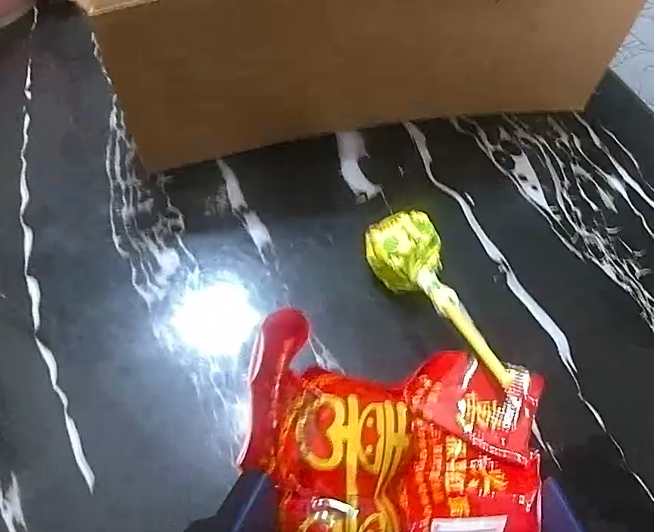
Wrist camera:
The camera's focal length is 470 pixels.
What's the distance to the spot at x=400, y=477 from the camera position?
4.6 in

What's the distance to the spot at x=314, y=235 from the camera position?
7.2 in

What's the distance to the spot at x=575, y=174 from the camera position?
8.0 in

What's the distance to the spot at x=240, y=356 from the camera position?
6.2 in

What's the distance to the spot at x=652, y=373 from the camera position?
6.1 in

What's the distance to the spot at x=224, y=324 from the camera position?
6.5 in

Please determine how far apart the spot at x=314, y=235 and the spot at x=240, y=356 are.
2.2 in

